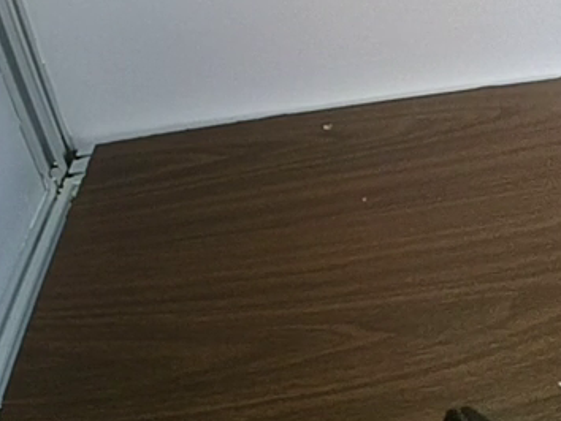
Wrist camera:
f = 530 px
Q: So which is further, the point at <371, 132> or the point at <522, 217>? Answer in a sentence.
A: That would be the point at <371, 132>.
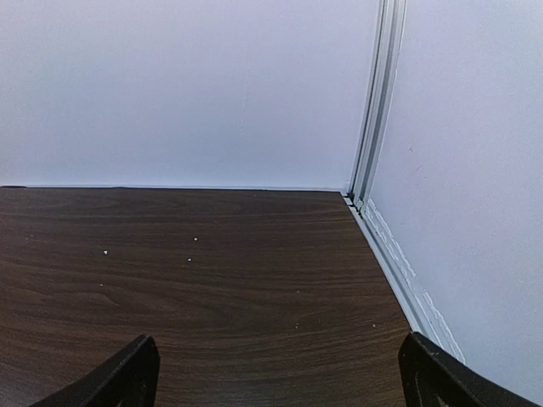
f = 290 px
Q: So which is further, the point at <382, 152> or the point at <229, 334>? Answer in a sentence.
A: That would be the point at <382, 152>.
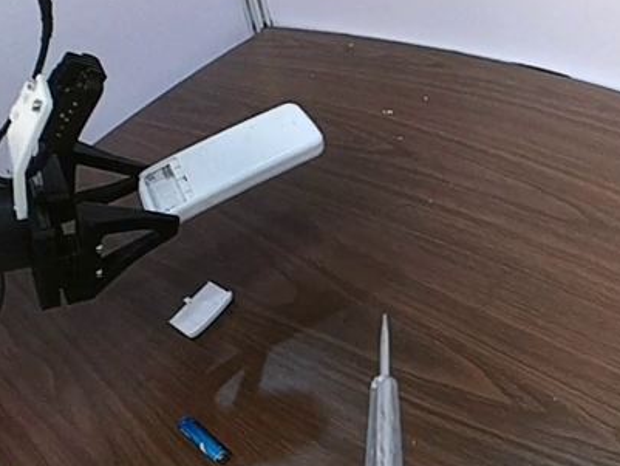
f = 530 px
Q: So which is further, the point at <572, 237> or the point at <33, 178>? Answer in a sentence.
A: That would be the point at <572, 237>.
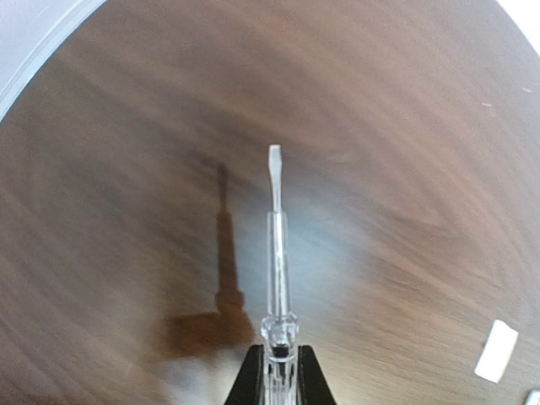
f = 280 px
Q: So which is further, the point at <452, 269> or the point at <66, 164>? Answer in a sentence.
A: That would be the point at <452, 269>.
